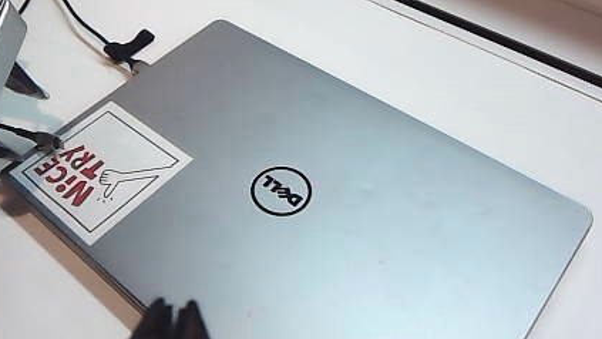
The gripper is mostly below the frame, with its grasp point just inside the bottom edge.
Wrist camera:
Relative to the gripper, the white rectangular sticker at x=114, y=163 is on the left.
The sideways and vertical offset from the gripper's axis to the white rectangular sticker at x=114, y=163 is 3.3 inches left and 8.1 inches down.
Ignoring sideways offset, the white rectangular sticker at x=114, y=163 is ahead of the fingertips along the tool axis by 11.4 inches.
